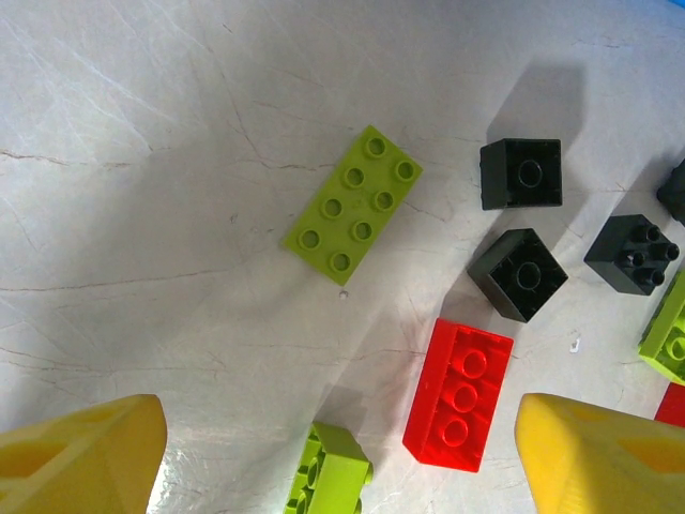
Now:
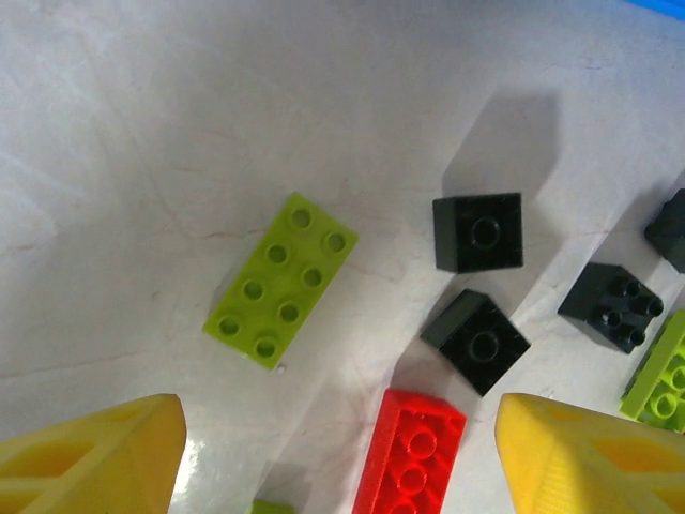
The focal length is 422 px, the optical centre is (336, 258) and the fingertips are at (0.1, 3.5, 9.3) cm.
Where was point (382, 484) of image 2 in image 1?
[438, 401]
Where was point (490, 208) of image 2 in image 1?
[533, 152]
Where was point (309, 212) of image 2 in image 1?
[383, 142]
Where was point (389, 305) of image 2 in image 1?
[439, 242]
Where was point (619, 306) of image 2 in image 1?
[641, 250]
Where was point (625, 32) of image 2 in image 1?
[639, 18]
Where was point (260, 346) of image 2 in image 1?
[336, 259]
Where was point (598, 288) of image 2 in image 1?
[622, 235]
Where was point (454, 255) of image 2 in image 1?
[504, 191]
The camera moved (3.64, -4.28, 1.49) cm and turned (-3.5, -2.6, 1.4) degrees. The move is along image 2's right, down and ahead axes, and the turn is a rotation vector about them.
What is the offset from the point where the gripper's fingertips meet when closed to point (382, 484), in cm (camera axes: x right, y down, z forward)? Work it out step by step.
Same point in image 1: (438, 401)
Lens distortion: small
With the camera's turn undone = (438, 401) rotated by (3.5, 2.6, -1.4) degrees = (460, 372)
Parallax in y = 372 − 484 = -112 px
Pixels from centre = 372 − 258 = 114 px
Depth = (focal length × move down − pixels from centre × move ahead) / parallax = (422 × (-4.28) − 114 × 1.49) / (-112) = (-1806.16 − 169.86) / (-112) = -1976.02 / (-112) = 17.6 cm
Right of the camera = (x − centre x) × depth / focal length = (382 − 336) × 17.6 / 422 = 1.9 cm
Down from the camera = (y − centre y) × depth / focal length = (484 − 258) × 17.6 / 422 = 9.4 cm
Offset = (right, down, depth) − fingertips = (1.9, 9.4, 17.6) − (0.1, 3.5, 9.3) = (1.8, 5.9, 8.3) cm
Between the fingers? no
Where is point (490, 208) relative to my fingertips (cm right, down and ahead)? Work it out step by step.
Same point in image 1: (533, 152)
Lens distortion: small
With the camera's turn undone = (533, 152) rotated by (3.5, 2.6, -1.4) degrees = (558, 116)
Parallax in y = 116 − 208 = -92 px
Pixels from centre = 116 − 258 = -142 px
Depth = (focal length × move down − pixels from centre × move ahead) / parallax = (422 × (-4.28) − (-142) × 1.49) / (-92) = (-1806.16 − (-211.58)) / (-92) = -1594.58 / (-92) = 17.3 cm
Right of the camera = (x − centre x) × depth / focal length = (490 − 336) × 17.3 / 422 = 6.3 cm
Down from the camera = (y − centre y) × depth / focal length = (208 − 258) × 17.3 / 422 = -2.0 cm
Offset = (right, down, depth) − fingertips = (6.3, -2.0, 17.3) − (0.1, 3.5, 9.3) = (6.2, -5.5, 8.0) cm
Between the fingers? no
